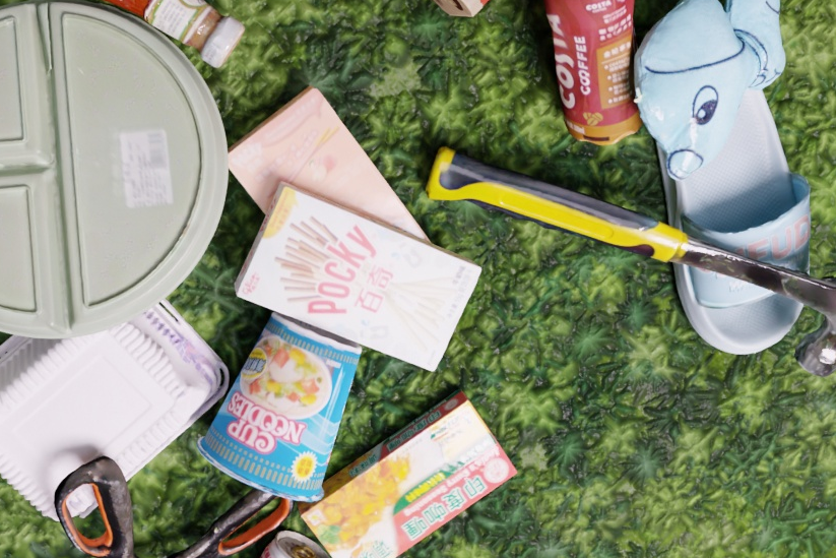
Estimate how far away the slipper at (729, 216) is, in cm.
69.7
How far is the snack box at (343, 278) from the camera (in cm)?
66.0
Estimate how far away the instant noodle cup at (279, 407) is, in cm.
66.7
